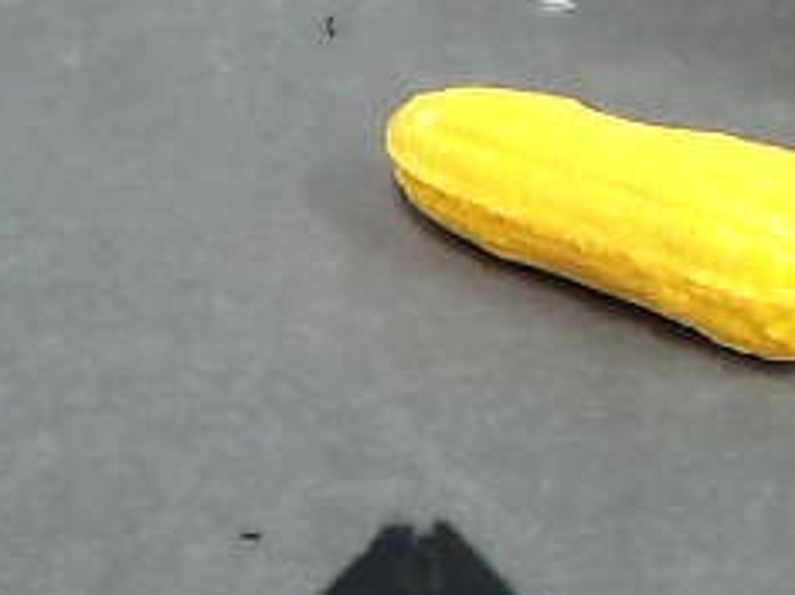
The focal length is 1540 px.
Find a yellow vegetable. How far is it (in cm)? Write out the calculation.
Position in the image: (749, 243)
Edges: (608, 291), (671, 130)
Size in the image = sqrt((671 - 608)^2 + (291 - 130)^2) = 173 px
Physical size: about 4.0 cm
Distance from the camera = focal length * physical size / size in the image = 1540 * 4.0 / 173 = 35.6 cm
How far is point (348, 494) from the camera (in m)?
0.321
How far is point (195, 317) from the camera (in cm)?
37.8
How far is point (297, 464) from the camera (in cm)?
33.0
